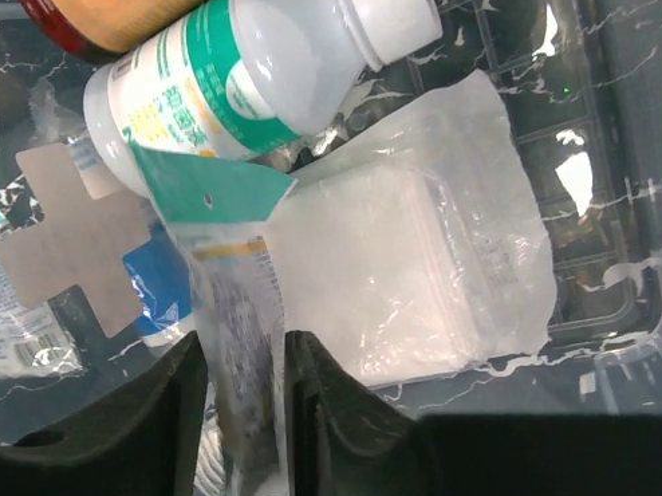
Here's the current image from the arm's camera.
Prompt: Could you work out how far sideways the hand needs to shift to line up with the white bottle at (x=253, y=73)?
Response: Measured sideways from the fingers, the position of the white bottle at (x=253, y=73) is 4 mm right.

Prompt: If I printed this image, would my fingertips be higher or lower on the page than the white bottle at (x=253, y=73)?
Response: In the image, the fingertips appear lower than the white bottle at (x=253, y=73).

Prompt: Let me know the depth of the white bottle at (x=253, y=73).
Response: The camera is separated from the white bottle at (x=253, y=73) by 133 mm.

